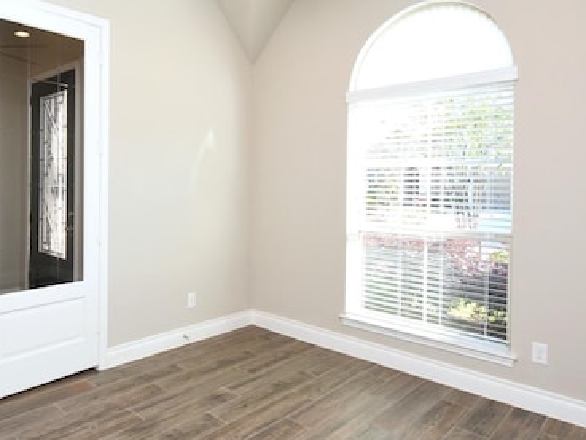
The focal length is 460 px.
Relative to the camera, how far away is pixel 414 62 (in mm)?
3700

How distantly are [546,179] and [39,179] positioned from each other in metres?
3.40

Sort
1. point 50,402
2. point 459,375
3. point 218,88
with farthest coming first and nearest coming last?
point 218,88 > point 459,375 > point 50,402

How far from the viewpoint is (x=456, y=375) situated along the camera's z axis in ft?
11.7

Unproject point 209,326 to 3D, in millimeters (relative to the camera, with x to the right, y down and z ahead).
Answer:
(-807, 982, 4323)

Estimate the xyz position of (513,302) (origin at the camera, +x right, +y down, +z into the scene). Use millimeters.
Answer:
(1440, 532, 3362)

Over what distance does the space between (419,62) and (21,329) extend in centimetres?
351

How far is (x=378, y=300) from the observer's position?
4.08 m

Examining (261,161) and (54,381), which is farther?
(261,161)

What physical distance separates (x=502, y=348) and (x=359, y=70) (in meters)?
2.37

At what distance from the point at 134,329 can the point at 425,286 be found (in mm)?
2345

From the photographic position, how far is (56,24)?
300 cm

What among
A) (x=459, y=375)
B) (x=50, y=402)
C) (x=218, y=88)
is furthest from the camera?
(x=218, y=88)

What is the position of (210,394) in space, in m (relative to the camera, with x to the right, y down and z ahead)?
(-0.58, 1.18, 3.19)

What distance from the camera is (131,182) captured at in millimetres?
3591

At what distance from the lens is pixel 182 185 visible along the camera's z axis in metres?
4.01

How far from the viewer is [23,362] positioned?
9.80ft

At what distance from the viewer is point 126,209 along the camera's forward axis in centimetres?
358

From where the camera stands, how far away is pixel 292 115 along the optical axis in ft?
14.4

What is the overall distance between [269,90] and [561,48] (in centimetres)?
239

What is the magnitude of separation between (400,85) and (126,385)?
10.0 feet

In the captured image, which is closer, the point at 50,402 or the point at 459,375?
the point at 50,402
